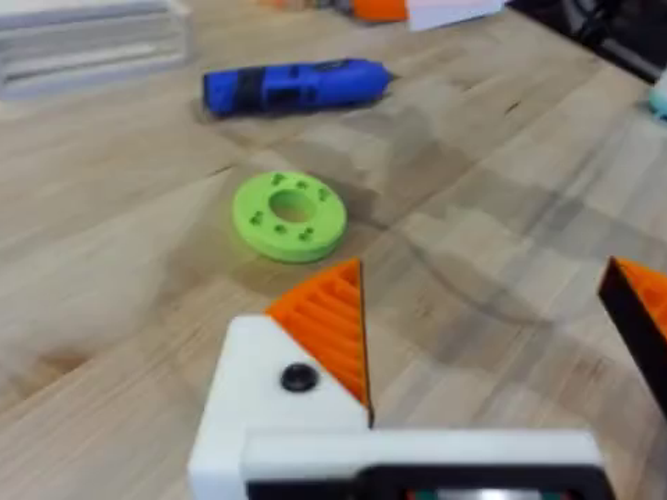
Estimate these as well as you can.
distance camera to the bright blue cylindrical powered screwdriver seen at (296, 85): 19.6 in
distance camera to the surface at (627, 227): 20.6 in
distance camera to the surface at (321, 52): 24.7 in
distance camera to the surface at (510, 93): 26.5 in
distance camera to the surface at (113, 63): 19.5 in
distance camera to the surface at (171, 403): 11.8 in
